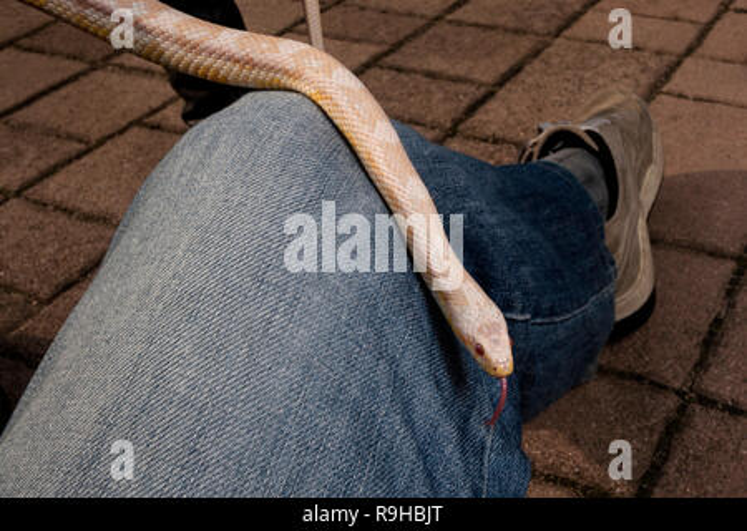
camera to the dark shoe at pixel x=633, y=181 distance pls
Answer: 1130 mm
